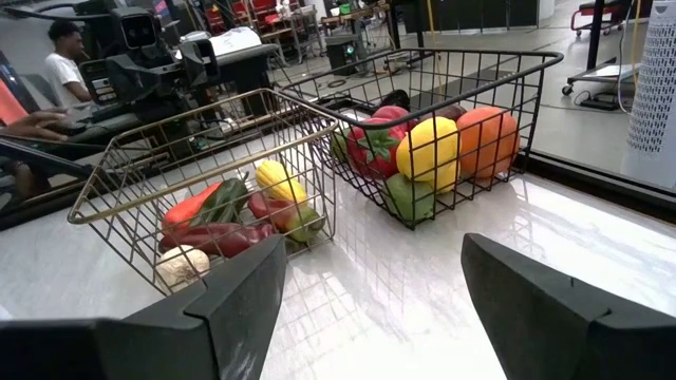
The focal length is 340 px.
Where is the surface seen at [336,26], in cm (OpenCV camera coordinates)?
(-2.3, -229.5, 473.7)

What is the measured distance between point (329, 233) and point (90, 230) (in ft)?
1.31

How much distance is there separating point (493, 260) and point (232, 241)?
29.2 cm

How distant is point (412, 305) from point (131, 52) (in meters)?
0.53

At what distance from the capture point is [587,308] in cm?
6.1

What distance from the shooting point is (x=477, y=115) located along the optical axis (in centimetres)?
36.8

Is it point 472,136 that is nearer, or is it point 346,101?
point 472,136

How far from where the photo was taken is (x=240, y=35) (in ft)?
4.04

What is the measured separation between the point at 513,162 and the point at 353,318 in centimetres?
28.0

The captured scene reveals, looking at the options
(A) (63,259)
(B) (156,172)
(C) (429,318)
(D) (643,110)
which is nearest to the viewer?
(C) (429,318)

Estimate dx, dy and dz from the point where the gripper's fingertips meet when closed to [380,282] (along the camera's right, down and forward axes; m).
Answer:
(0.027, 0.060, 0.188)

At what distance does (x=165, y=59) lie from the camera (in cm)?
52.1

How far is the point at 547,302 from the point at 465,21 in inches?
248.71

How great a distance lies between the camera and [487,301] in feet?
0.29

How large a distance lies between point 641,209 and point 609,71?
339.4 centimetres

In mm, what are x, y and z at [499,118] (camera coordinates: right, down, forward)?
(168, -76, 356)

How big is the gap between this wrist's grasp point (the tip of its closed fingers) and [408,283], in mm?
195

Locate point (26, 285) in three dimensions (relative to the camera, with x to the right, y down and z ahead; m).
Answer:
(-0.391, 0.118, 0.425)

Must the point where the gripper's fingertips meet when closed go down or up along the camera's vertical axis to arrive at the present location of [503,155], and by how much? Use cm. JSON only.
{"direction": "up", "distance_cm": 5.8}

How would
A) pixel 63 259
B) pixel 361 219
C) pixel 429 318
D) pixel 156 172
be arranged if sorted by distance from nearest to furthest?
pixel 429 318, pixel 361 219, pixel 63 259, pixel 156 172

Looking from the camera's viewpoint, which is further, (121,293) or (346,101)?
(346,101)

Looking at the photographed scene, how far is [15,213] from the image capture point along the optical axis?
0.64 meters

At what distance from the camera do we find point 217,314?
0.06 m

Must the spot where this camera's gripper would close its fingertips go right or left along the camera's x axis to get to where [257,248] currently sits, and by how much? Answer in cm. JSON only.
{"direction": "left", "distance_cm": 3.3}

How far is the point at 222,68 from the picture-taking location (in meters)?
1.08

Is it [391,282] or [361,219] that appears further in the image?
[361,219]

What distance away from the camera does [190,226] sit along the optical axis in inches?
14.43
